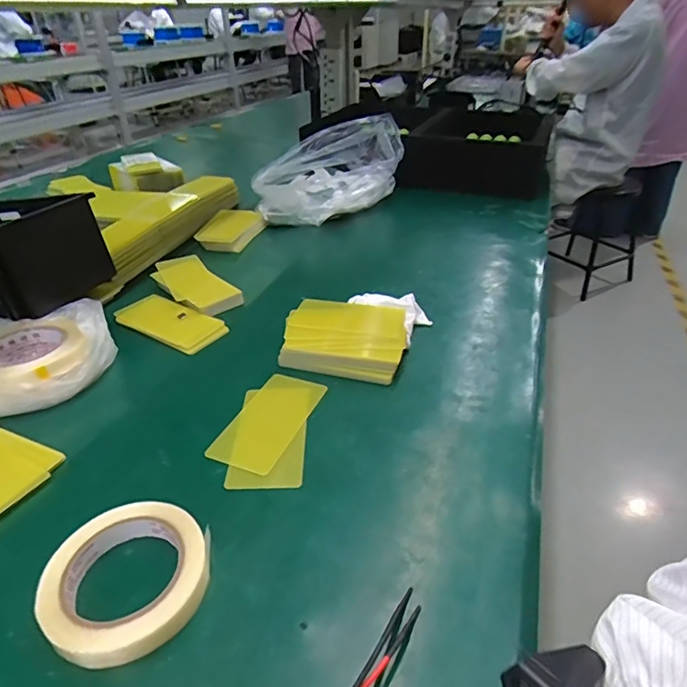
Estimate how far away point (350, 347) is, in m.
0.596
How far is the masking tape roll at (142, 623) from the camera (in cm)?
35.9
